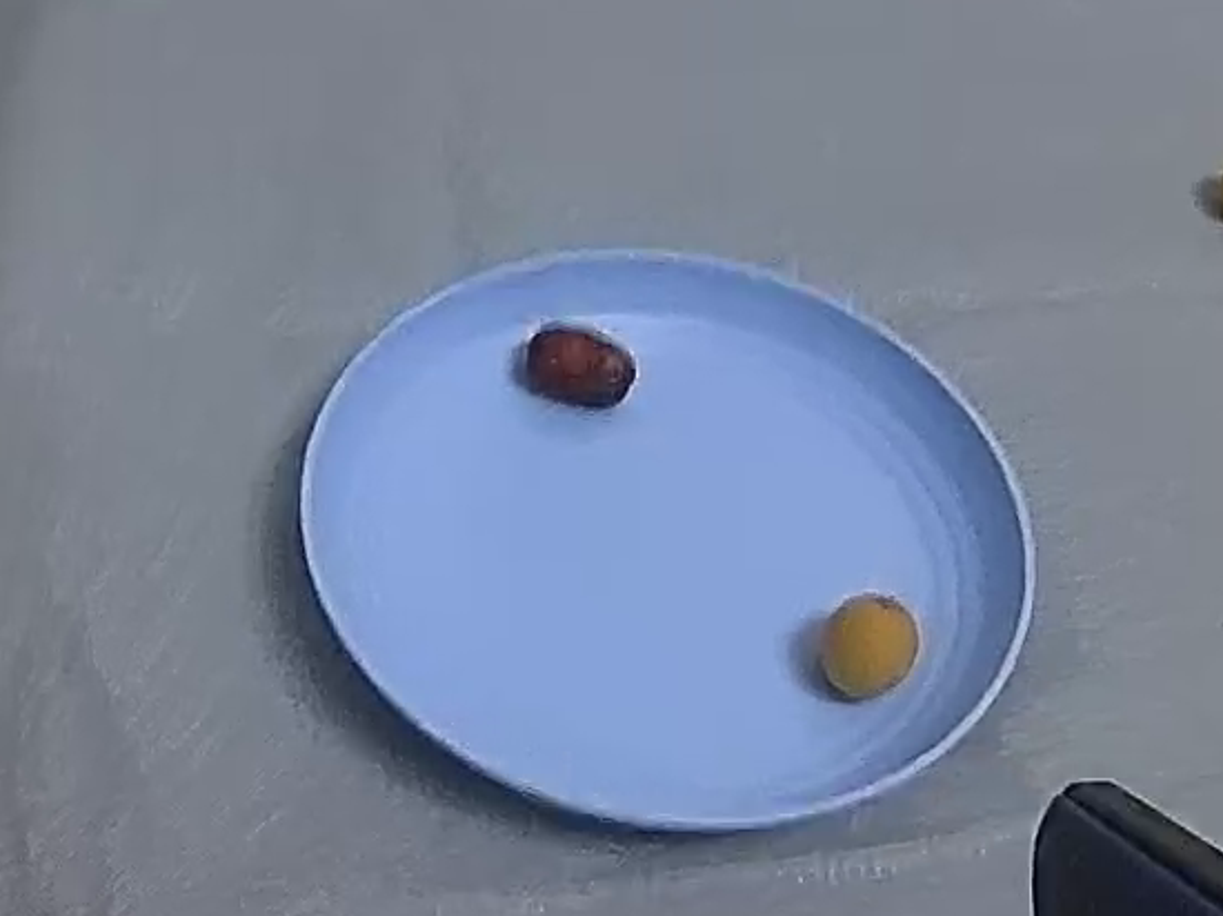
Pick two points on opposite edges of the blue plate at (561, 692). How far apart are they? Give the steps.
Real size ≈ 20.2 cm
Opposite edges: (301, 544), (1030, 544)
Size in the image = 1030 - 301 = 729 px
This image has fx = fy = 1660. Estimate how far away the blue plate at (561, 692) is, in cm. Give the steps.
Distance from the camera = focal length · real size / size in the image = 1660 · 20.2 / 729 = 46.0 cm
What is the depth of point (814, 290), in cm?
54.7
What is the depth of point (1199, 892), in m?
0.108
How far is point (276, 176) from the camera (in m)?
0.566
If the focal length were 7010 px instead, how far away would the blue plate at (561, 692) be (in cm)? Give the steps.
Distance from the camera = focal length · real size / size in the image = 7010 · 20.2 / 729 = 194.2 cm
